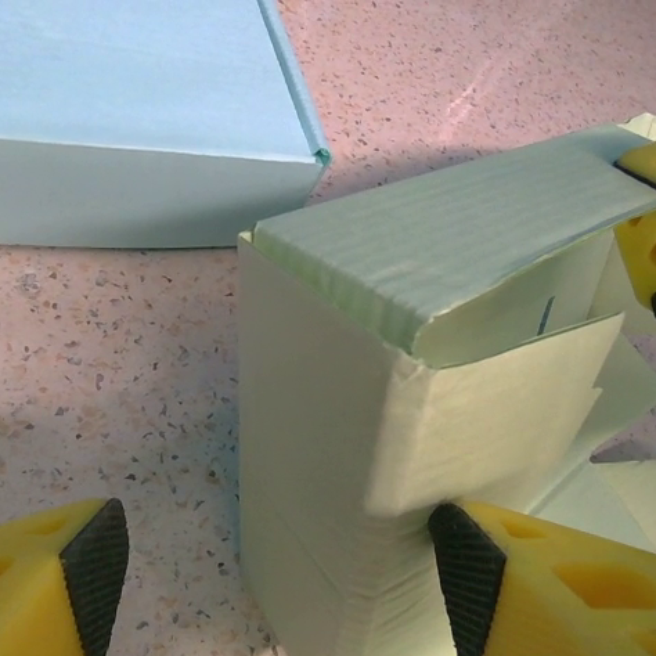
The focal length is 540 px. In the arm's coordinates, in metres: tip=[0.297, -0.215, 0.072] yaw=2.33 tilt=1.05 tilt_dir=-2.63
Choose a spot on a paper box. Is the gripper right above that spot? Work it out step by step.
Paper box: pixel (105, 123)
Where the gripper would land: (190, 568)
Error right in the image ≈ -0.045 m
Error up in the image ≈ 0.105 m
Image right, in the arm's axes = (cos(yaw), sin(yaw)) = (cos(2.33), sin(2.33)) = (-0.688, 0.725)
Image up, in the arm's axes = (-sin(yaw), cos(yaw)) = (-0.725, -0.688)
Move = error right × image right + error up × image up = -0.045 × (-0.688, 0.725) + 0.105 × (-0.725, -0.688) = (-0.045, -0.105) m
Target = tip + move = (0.297, -0.215) + (-0.045, -0.105) = (0.252, -0.320) m
Length of the move = √((-0.045)² + (-0.105)²) = 0.114 m
Lined up (within 0.02 m)? 0.114 ≥ 0.02, so no
